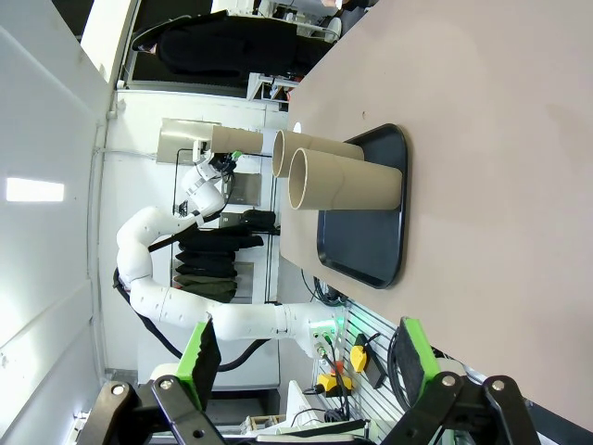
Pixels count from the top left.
teleop here, will the cup seen at (326,181) fit between the pads at 30 mm open? Answer in JSON. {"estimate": false}
Need to know how long the cup seen at (326,181) is before moving on. In millimeters, please. Answer in JSON. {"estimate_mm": 170}
Depth reading at the black tray seen at (359,241) in millimeters? Answer in JSON. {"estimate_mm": 617}
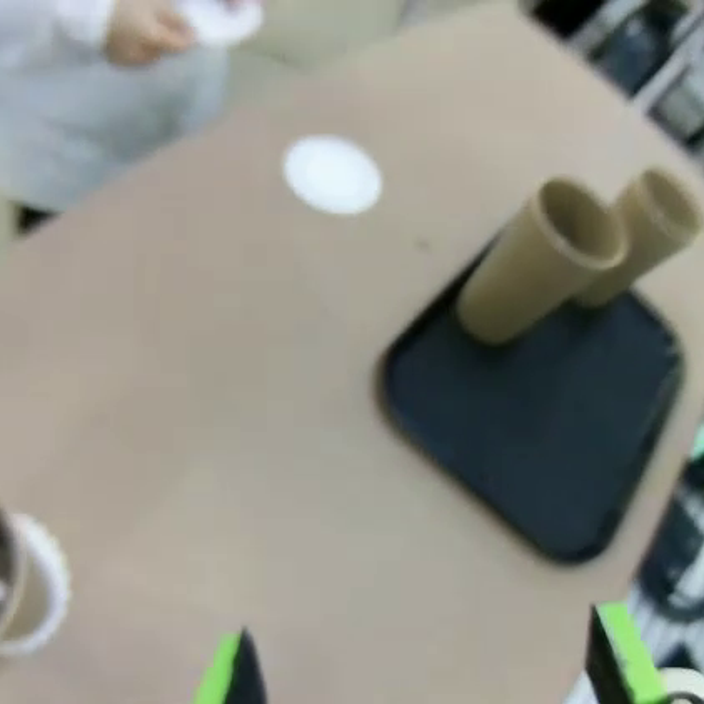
Depth reading at the cup seen at (509,296) in millimeters? Answer in JSON. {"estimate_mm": 493}
